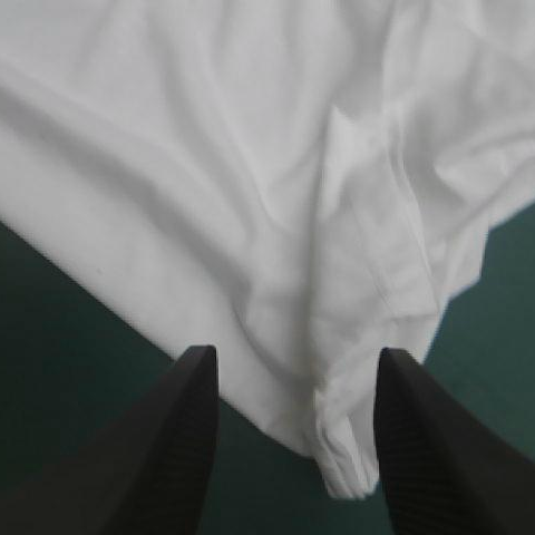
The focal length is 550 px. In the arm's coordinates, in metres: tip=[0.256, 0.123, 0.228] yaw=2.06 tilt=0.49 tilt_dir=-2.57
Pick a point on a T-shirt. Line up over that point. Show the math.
T-shirt: pixel (215, 167)
Spot straight below the gripper: (304, 346)
Error right in the picture ≈ -0.046 m
Error up in the picture ≈ 0.088 m
Picture right, in the arm's axes = (cos(yaw), sin(yaw)) = (cos(2.06), sin(2.06)) = (-0.470, 0.883)
Picture up, in the arm's axes = (-sin(yaw), cos(yaw)) = (-0.883, -0.470)
Move = error right × picture right + error up × picture up = -0.046 × (-0.470, 0.883) + 0.088 × (-0.883, -0.470) = (-0.056, -0.082) m
New position = tip + move = (0.256, 0.123) + (-0.056, -0.082) = (0.200, 0.041) m
Distance to move = √((-0.056)² + (-0.082)²) = 0.099 m
Lined up before the move (within 0.02 m)? 0.099 ≥ 0.02, so no
